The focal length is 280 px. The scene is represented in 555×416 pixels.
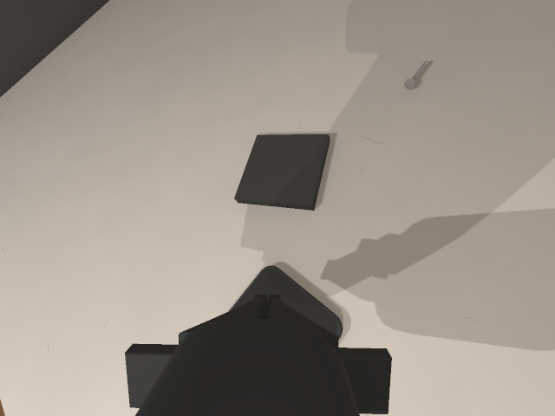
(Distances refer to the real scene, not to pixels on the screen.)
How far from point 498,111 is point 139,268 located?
31.9cm

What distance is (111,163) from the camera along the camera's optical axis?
33.5 centimetres

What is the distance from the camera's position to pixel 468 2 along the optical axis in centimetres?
26.9

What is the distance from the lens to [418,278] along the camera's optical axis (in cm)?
17.3

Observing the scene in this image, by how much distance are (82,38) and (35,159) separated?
12.99 inches

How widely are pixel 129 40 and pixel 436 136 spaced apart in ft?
1.741

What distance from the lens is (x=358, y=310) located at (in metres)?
0.176

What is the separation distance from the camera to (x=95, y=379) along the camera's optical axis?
21.2cm

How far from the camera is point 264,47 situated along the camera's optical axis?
0.344 m

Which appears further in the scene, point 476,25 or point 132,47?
point 132,47

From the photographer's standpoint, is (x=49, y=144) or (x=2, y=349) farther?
(x=49, y=144)

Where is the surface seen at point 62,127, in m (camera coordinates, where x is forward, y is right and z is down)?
(0.417, -0.324, -0.121)

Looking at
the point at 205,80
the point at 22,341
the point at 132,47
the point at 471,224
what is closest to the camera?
the point at 471,224

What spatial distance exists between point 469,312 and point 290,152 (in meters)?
0.169

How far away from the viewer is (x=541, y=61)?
215 mm

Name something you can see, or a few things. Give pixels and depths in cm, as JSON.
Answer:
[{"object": "tile", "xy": [284, 171], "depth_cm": 23.5}, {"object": "bolt", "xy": [413, 82], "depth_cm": 23.5}]

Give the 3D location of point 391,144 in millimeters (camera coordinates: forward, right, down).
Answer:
(224, 92, -52)

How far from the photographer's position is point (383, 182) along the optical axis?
0.211 metres
